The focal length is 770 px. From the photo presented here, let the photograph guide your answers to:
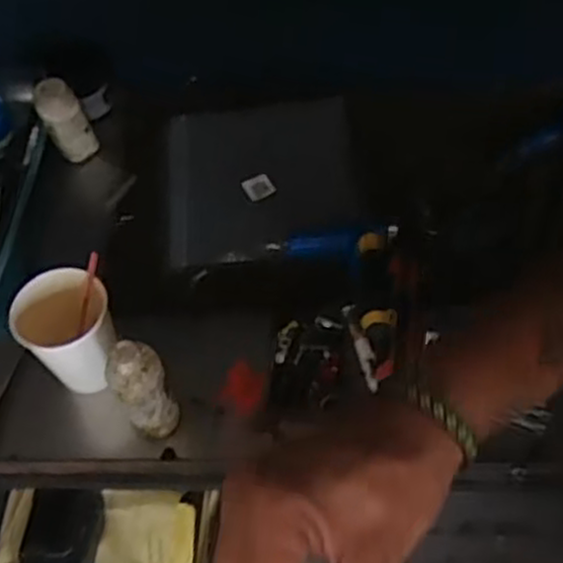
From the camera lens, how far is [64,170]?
2.569 ft

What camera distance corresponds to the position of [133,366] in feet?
1.777

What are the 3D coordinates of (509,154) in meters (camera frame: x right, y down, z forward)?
(0.226, -0.126, 0.756)

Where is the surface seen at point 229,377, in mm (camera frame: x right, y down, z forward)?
(-44, 82, 661)

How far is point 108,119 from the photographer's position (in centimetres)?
82.4

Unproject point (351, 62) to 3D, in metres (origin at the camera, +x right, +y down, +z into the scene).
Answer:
(0.072, -0.227, 0.794)

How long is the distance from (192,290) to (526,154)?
0.354 metres

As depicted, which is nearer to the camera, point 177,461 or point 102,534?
point 177,461

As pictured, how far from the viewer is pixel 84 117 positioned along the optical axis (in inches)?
29.64

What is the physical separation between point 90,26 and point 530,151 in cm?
44.8

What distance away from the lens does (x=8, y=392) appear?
63.2 cm

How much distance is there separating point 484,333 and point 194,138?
34.8 cm

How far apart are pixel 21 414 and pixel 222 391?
0.529 ft

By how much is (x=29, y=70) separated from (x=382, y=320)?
1.528 ft

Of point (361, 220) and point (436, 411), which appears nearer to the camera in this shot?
point (436, 411)

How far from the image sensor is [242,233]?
712mm

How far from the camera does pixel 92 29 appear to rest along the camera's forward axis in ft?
2.491

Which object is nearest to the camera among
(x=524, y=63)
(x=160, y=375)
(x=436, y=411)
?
(x=436, y=411)

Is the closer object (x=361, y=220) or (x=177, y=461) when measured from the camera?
(x=177, y=461)

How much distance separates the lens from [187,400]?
0.638 metres

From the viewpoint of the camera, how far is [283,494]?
0.960ft

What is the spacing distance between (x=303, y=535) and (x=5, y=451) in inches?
15.82

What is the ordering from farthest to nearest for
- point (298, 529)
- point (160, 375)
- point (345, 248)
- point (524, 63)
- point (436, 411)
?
point (524, 63) → point (345, 248) → point (160, 375) → point (436, 411) → point (298, 529)
